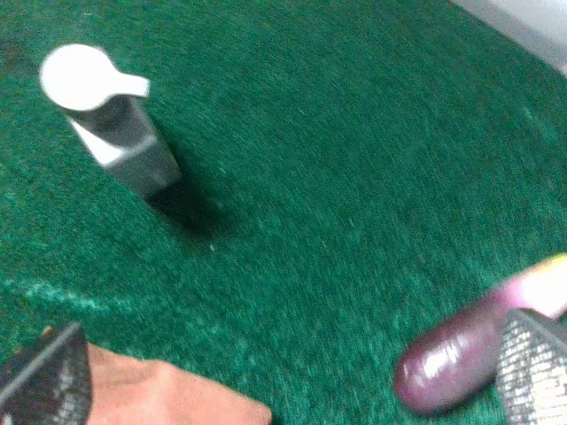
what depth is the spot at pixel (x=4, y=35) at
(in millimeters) Approximately 389 millimeters.
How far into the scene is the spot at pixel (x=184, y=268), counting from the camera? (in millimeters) I'd estimate 376 millimeters.
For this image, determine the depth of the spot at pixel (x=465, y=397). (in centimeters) About 37.5 centimeters.
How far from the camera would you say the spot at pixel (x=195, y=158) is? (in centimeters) 38.6 centimeters.
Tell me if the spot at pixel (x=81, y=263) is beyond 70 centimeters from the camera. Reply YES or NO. NO.
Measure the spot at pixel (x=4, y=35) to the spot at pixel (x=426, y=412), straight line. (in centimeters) About 38.9 centimeters.
